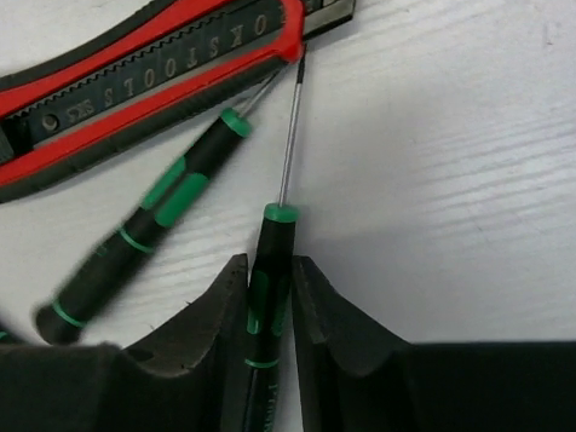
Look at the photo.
distance from the surface at x=245, y=98 to the thin black-green screwdriver seen at x=277, y=222 is roughly 3.8 centimetres
distance from the surface at x=202, y=81 to the red utility knife seen at x=115, y=86 is roughly 2.7 centimetres
The Euclidean distance from the surface at x=124, y=190 to the surface at x=26, y=87 measures 4.2 centimetres.
When the red utility knife seen at x=115, y=86 and the surface at x=124, y=190 are compared by distance to the camera, the closer is the red utility knife seen at x=115, y=86.
Looking through the camera, the thin black-green screwdriver seen at x=277, y=222 is about 13.7 centimetres away.
Between the surface at x=139, y=298 and the surface at x=26, y=87, the lens is nearest to the surface at x=26, y=87.
The camera sees the surface at x=470, y=52 at a depth of 12.6 centimetres.
